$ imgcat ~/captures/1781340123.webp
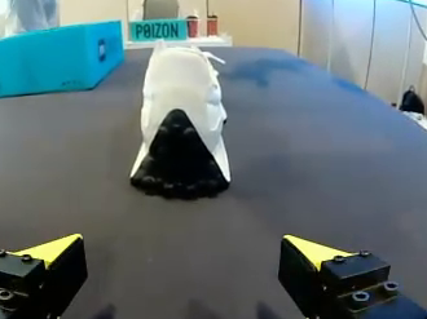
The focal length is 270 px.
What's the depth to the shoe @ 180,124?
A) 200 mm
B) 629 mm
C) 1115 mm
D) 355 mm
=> A)
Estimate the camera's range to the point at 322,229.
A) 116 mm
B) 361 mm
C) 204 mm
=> C)
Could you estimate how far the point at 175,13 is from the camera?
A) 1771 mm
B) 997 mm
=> A)
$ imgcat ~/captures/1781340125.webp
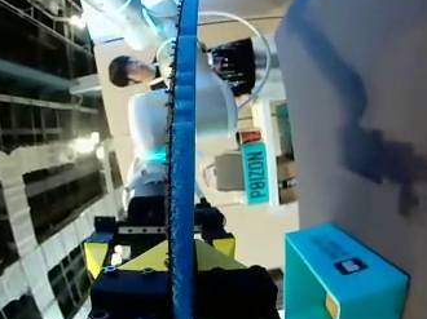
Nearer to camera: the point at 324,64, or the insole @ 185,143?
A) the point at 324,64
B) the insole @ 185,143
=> B)
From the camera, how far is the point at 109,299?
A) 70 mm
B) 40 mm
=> A)
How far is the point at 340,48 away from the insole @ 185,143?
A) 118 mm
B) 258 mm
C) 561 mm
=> C)
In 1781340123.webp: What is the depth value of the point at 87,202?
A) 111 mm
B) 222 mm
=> B)
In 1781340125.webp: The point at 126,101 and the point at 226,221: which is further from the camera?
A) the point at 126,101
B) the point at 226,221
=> B)
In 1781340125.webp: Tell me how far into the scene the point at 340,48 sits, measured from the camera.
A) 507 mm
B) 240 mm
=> A)
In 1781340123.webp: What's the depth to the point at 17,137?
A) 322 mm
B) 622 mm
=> A)
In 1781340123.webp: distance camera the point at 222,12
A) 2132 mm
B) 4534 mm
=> A)
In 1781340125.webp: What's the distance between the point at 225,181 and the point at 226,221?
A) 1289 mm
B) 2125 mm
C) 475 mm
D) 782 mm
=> D)
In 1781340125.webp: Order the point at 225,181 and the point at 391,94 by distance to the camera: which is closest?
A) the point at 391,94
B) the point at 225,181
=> A)
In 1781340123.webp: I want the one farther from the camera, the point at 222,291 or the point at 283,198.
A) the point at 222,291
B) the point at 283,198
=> B)
